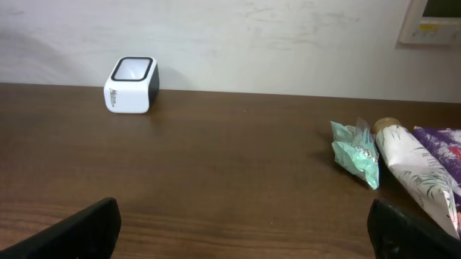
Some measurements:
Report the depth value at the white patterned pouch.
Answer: 13.1 in
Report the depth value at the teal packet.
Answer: 13.7 in
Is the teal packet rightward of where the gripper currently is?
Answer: yes
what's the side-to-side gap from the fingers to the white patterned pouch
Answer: right: 9.3 in
